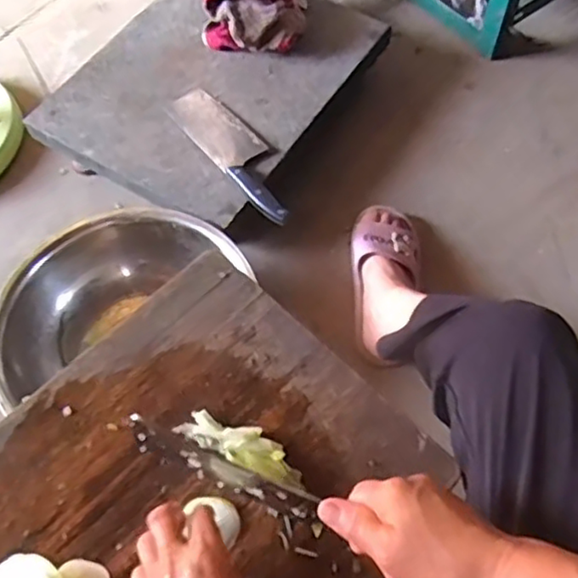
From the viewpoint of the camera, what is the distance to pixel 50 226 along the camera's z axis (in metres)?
1.111

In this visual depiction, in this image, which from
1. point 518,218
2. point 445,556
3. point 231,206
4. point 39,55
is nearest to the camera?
point 445,556

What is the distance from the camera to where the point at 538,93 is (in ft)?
3.963

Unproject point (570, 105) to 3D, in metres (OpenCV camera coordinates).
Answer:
(0.509, -0.331, 1.187)

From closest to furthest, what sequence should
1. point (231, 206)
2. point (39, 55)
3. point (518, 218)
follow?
point (231, 206) → point (518, 218) → point (39, 55)

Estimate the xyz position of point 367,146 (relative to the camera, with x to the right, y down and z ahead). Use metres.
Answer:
(0.140, -0.253, 1.170)

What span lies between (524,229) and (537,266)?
0.236ft

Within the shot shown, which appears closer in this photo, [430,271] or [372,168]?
[430,271]

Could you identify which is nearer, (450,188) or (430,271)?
(430,271)

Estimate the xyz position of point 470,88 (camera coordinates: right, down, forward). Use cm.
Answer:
(33.6, -37.0, 121.3)

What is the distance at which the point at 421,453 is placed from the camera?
0.562 meters

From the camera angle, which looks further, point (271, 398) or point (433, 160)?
point (433, 160)

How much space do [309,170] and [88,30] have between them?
0.574 meters

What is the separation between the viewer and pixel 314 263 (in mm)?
1059

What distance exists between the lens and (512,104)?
1.188m

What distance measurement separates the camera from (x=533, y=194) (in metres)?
1.100

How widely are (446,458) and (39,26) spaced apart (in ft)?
4.090

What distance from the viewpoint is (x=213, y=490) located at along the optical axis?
54.5 cm

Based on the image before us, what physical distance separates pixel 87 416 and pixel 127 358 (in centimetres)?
6.3

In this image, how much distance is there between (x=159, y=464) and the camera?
1.873 ft

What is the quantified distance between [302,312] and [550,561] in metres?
0.689

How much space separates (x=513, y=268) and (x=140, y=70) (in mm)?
714

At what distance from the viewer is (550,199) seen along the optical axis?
109.0 centimetres
